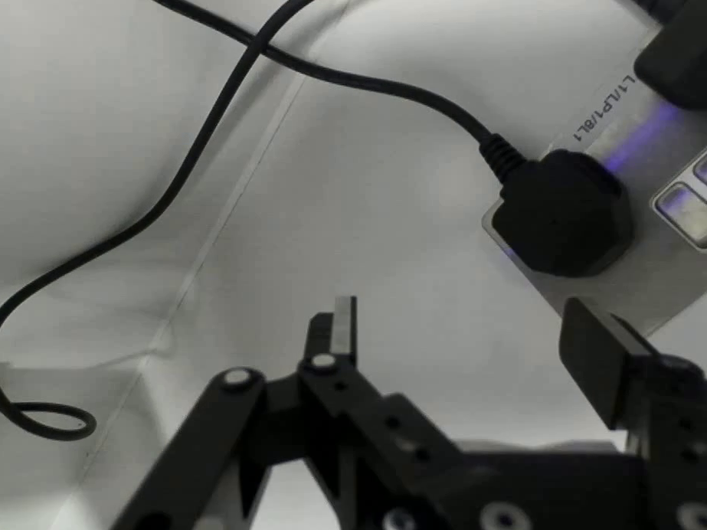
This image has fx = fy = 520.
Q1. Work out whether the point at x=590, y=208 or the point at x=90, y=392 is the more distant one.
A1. The point at x=90, y=392.

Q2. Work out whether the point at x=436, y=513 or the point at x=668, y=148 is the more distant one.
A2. The point at x=668, y=148.

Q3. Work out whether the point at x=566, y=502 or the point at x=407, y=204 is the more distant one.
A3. The point at x=407, y=204.

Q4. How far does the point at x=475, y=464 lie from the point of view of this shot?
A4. Around 8.2 cm.

